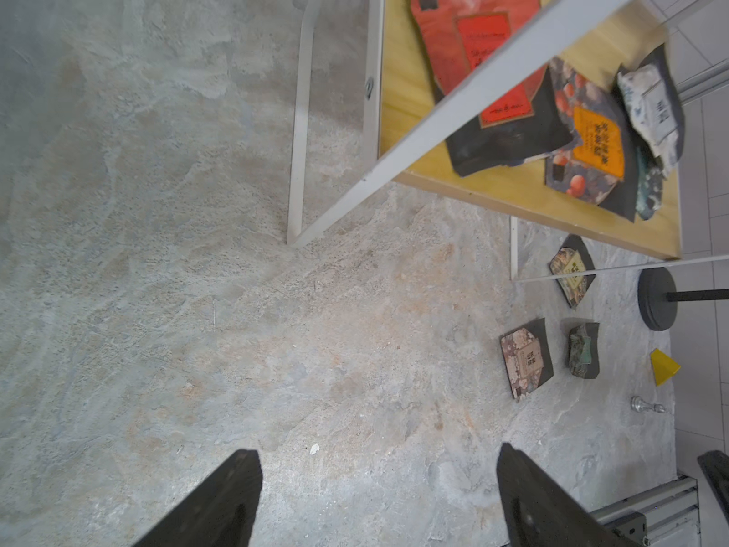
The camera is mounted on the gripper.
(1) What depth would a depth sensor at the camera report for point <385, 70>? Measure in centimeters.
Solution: 13.4 centimetres
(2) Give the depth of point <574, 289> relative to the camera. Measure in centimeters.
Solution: 42.4 centimetres
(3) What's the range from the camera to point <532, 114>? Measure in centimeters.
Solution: 15.7 centimetres
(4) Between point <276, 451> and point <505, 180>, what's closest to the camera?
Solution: point <505, 180>
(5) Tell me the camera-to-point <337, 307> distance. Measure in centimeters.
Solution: 28.1 centimetres
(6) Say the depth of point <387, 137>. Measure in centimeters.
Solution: 13.1 centimetres
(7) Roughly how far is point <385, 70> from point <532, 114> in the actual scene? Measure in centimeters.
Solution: 8.2 centimetres
